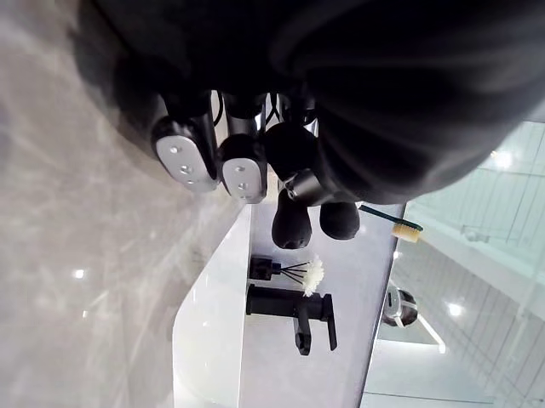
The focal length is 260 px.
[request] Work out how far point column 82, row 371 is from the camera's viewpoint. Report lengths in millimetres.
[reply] 69 millimetres
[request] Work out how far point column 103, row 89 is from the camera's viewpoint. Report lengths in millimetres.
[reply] 70 millimetres
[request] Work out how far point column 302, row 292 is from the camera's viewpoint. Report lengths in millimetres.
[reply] 477 millimetres
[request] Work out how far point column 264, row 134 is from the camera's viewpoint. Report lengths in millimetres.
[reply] 97 millimetres
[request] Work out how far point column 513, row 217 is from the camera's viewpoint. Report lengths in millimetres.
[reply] 1144 millimetres
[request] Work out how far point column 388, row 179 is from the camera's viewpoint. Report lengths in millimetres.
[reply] 62 millimetres
